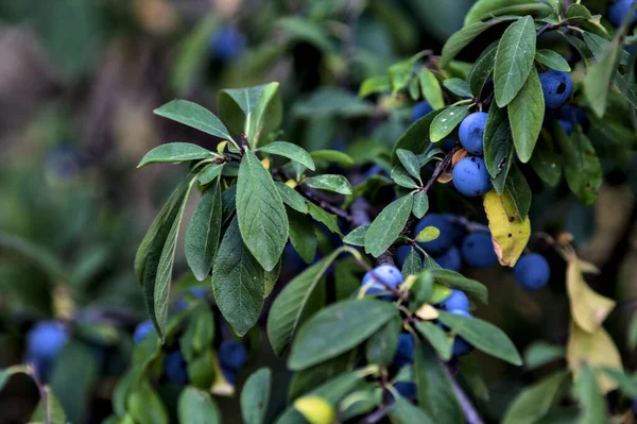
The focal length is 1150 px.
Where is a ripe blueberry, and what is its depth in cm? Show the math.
Location: (472, 133)
Edge pixels: (471, 153), (476, 112)
Size in pixels = √((476 - 471)² + (153 - 112)²) = 41 px
Real size ≈ 1.2 cm
Depth = focal length · real size / size in pixels = 1150 · 1.2 / 41 = 33.7 cm
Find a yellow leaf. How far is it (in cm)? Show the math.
Location: (585, 299)
Edge pixels: (568, 259), (598, 327)
Size in pixels = √((598 - 568)² + (327 - 259)²) = 74 px
Real size ≈ 2.4 cm
Depth = focal length · real size / size in pixels = 1150 · 2.4 / 74 = 37.3 cm
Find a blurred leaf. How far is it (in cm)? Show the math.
Location: (238, 282)
Edge pixels: (233, 220), (244, 334)
Size in pixels = √((244 - 233)² + (334 - 220)²) = 115 px
Real size ≈ 3.2 cm
Depth = focal length · real size / size in pixels = 1150 · 3.2 / 115 = 32.0 cm
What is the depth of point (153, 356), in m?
0.365
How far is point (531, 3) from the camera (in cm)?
35.3
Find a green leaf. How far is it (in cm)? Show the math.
Location: (160, 255)
Edge pixels: (159, 334), (183, 182)
Size in pixels = √((183 - 159)² + (334 - 182)²) = 154 px
Real size ≈ 4.4 cm
Depth = focal length · real size / size in pixels = 1150 · 4.4 / 154 = 32.9 cm
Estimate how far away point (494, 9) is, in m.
0.354
